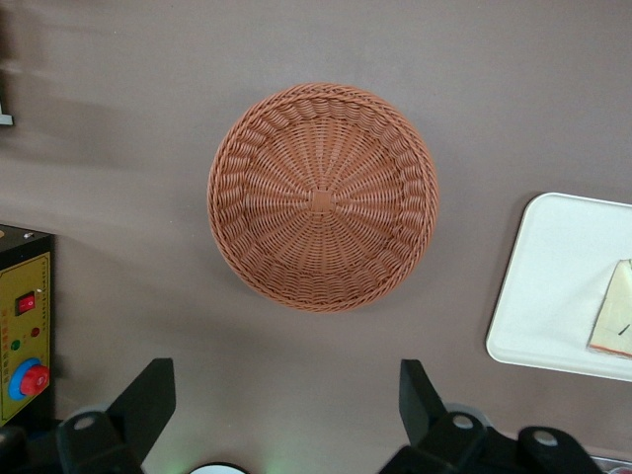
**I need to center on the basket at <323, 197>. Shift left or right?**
right

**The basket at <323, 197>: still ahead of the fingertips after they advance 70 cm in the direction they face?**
No

